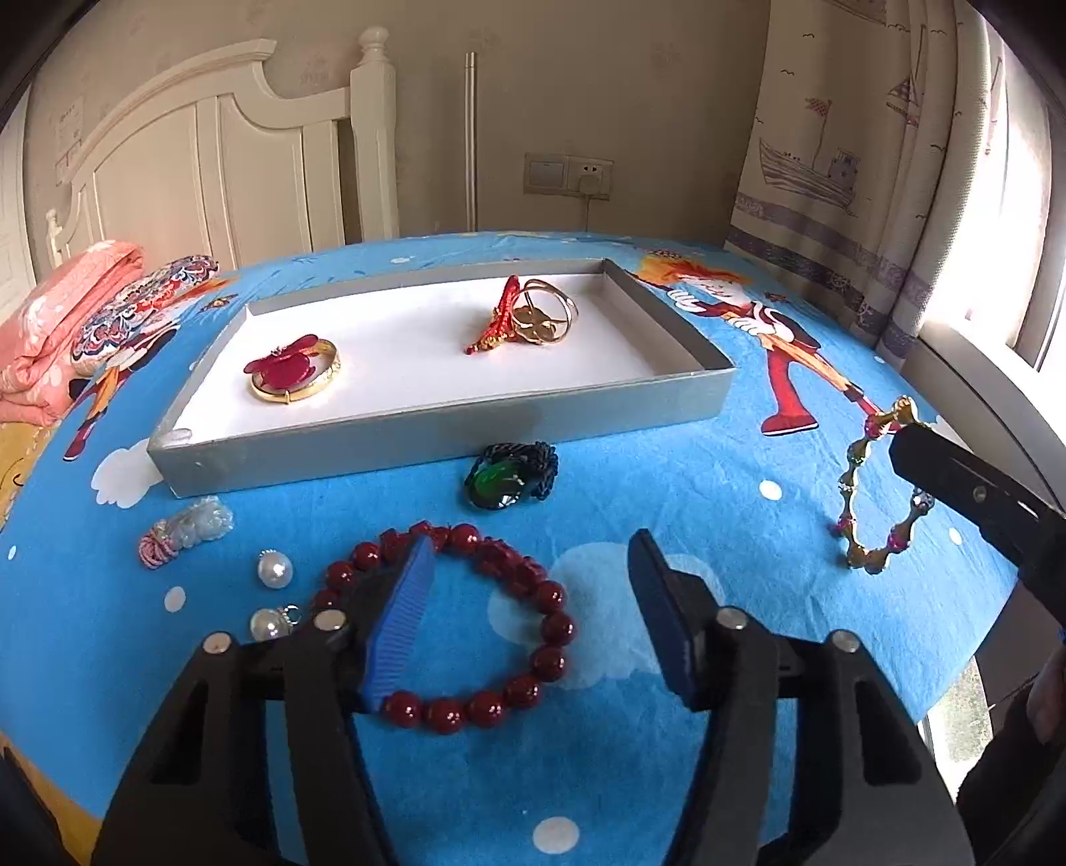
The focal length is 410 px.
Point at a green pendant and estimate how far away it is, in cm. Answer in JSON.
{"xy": [494, 488], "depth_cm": 16.0}
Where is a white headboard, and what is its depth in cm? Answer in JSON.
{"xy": [253, 190], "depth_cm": 64.0}
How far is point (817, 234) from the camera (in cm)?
43.2
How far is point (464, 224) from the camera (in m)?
0.709
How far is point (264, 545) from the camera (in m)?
0.139
